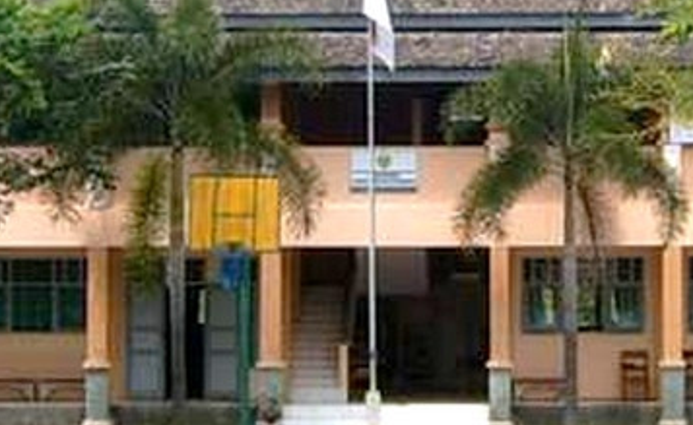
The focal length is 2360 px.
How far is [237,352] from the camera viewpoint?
4006cm

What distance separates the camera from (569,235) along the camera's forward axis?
3658cm

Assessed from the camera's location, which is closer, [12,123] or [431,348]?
[12,123]

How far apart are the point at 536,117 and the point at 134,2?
253 inches

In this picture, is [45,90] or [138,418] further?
[138,418]

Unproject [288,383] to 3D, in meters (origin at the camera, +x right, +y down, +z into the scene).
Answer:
(-0.99, 2.89, 40.04)

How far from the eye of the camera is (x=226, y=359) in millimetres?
41220

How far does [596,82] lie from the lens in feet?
117

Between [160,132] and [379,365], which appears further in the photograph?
[379,365]

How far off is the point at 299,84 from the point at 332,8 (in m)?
2.16

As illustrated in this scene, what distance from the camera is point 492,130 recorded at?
123 ft

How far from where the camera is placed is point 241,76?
35556mm

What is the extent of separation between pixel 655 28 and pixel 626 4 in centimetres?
154

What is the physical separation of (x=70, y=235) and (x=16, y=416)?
10.8ft

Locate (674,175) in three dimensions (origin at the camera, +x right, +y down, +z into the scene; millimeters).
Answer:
(5123, -576, 36794)

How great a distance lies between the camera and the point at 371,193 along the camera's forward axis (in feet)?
127

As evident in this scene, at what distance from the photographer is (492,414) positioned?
3863 centimetres

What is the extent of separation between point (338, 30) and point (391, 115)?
2.45 m

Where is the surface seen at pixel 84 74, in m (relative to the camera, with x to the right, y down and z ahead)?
(-3.77, -1.98, 33.91)

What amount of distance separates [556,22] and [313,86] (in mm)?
4231

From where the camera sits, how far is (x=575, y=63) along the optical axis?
117ft
